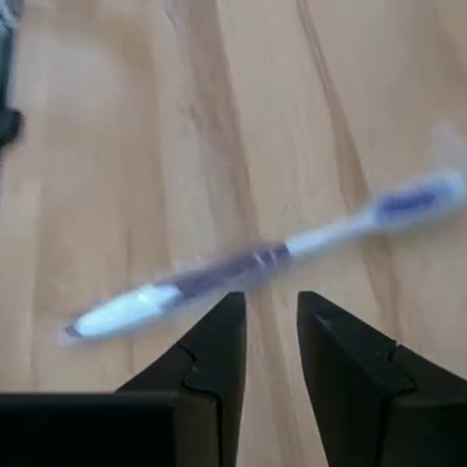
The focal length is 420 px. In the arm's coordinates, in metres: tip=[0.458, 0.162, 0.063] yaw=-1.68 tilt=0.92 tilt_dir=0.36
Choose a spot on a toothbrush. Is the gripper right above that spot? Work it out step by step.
Toothbrush: at (261, 265)
Where the gripper would land: (336, 341)
Gap right in the image ~ -0.026 m
Gap up in the image ~ 0.033 m
Image right, in the arm's axes = (cos(yaw), sin(yaw)) = (cos(-1.68), sin(-1.68)) = (-0.109, -0.994)
Image up, in the arm's axes = (-sin(yaw), cos(yaw)) = (0.994, -0.109)
Move = gap right * image right + gap up * image up = -0.026 * (-0.109, -0.994) + 0.033 * (0.994, -0.109) = (0.036, 0.022) m
New position = tip + move = (0.458, 0.162) + (0.036, 0.022) = (0.494, 0.184) m
Length of the move = sqrt(0.036**2 + 0.022**2) = 0.042 m
Lined up (within 0.02 m)? 0.042 >= 0.02, so no
